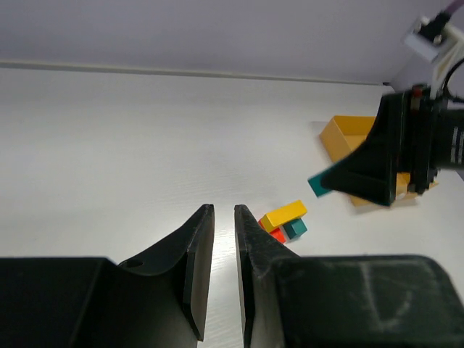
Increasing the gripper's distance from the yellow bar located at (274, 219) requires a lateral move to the left.
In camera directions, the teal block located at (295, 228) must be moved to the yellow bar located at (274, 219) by 1.5 inches left, 0.7 inches up and 1.2 inches back.
